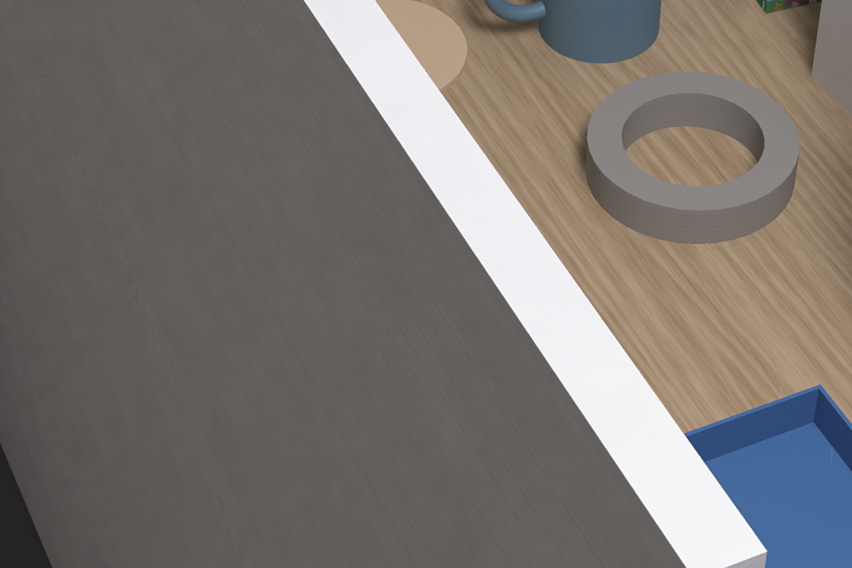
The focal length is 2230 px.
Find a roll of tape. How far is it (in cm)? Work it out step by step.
Position in the image: (684, 203)
Edge pixels: (587, 151), (797, 163)
Span in pixels = sqrt((797 - 587)^2 + (163 - 151)^2) = 210 px
Actual span ≈ 11.0 cm
Depth = focal length * actual span / span in pixels = 2230 * 11.0 / 210 = 116.8 cm
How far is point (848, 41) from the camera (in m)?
1.21
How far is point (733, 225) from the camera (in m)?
1.16
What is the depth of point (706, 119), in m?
1.23
